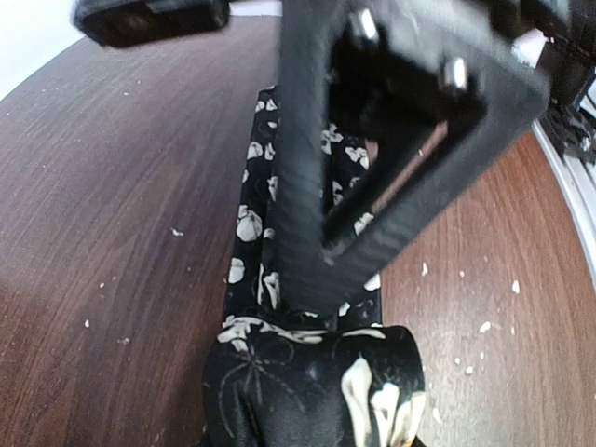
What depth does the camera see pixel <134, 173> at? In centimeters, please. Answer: 18.2
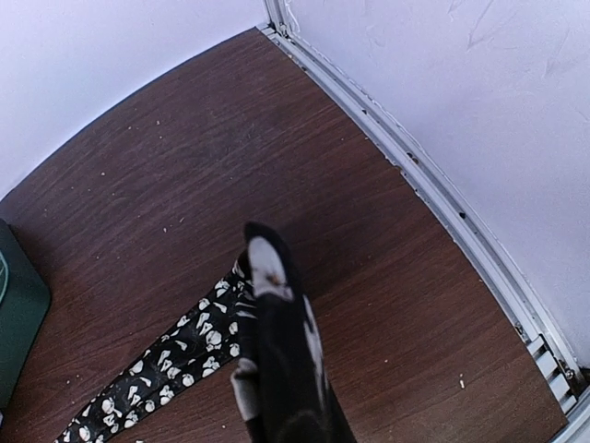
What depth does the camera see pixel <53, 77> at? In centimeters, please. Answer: 38.4
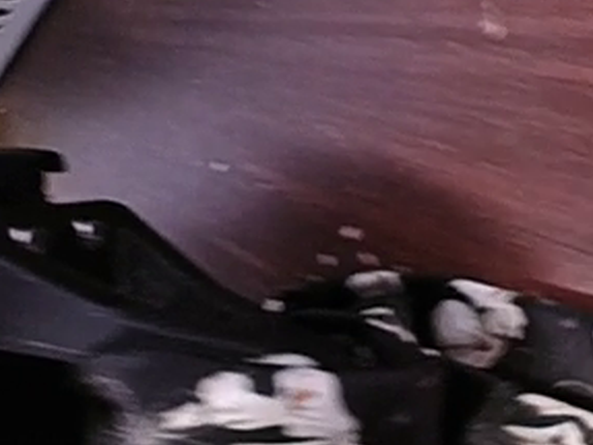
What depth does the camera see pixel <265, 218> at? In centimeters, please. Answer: 17.6
